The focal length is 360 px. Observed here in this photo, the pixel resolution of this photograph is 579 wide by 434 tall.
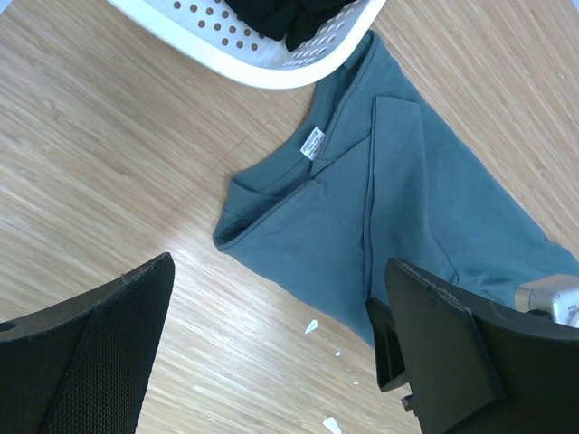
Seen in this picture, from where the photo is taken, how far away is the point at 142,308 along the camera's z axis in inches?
4.48

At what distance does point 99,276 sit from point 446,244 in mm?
343

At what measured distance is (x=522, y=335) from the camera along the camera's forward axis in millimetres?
65

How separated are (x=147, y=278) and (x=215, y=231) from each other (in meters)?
0.190

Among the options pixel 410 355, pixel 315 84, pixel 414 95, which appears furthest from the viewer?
pixel 414 95

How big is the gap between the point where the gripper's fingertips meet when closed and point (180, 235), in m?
0.175

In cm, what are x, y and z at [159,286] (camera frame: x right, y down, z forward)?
(-4.8, 2.5, 12.9)

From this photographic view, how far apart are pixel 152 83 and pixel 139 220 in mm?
108

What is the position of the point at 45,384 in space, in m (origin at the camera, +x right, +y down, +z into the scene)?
(-0.047, 0.032, 0.068)

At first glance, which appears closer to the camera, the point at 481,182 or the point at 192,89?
the point at 192,89

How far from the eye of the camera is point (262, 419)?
35.3cm

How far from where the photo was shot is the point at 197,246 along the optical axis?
306 millimetres

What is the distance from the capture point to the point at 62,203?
0.267m

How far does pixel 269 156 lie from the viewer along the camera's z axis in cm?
31.5

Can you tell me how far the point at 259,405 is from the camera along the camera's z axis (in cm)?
34.9

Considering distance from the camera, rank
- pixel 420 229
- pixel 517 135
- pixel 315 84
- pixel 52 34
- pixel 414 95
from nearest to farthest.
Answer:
pixel 52 34 < pixel 315 84 < pixel 414 95 < pixel 420 229 < pixel 517 135

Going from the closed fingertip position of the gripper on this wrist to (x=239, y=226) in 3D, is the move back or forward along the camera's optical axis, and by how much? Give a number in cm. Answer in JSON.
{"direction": "forward", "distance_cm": 15.8}

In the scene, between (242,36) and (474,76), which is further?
(474,76)

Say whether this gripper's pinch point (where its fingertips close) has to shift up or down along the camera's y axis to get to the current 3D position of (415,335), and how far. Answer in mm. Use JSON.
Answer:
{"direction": "down", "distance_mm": 20}

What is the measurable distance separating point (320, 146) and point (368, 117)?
56mm

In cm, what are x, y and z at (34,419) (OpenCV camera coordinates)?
(-4.9, 3.8, 6.7)

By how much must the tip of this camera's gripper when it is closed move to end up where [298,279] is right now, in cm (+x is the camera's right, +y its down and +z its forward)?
(1.1, 3.8, 18.0)

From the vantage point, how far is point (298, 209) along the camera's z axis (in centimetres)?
31.3

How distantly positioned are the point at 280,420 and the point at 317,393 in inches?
1.85

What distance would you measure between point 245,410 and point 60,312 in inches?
12.12

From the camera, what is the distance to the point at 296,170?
12.61 inches
